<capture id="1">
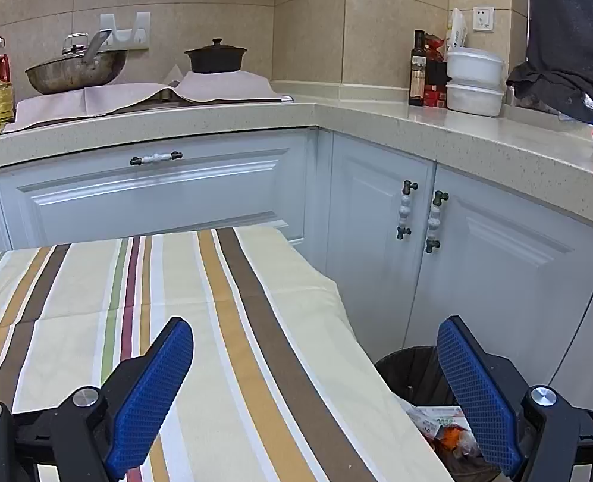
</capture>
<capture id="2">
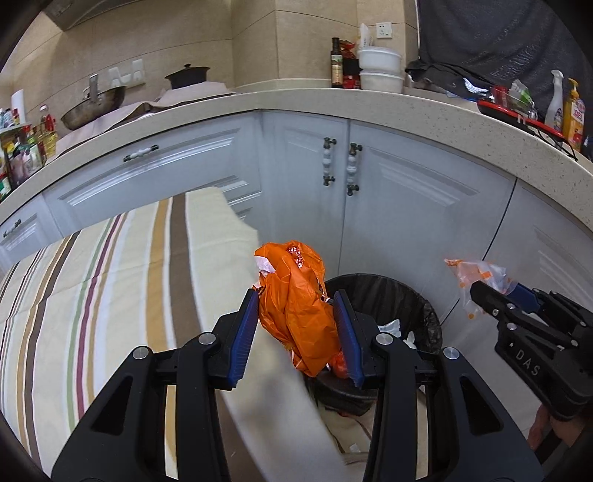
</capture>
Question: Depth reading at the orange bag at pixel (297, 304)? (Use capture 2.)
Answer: ~4.4 in

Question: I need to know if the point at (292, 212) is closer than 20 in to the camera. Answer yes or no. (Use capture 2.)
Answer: no

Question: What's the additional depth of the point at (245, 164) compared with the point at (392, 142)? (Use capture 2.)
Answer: ~16.1 in

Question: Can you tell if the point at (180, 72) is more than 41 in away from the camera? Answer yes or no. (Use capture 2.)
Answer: no

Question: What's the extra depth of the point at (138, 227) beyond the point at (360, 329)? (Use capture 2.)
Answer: ~9.8 in

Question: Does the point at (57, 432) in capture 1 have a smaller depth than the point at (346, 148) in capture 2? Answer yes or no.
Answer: yes

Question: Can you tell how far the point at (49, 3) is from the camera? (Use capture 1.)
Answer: ~33.7 in

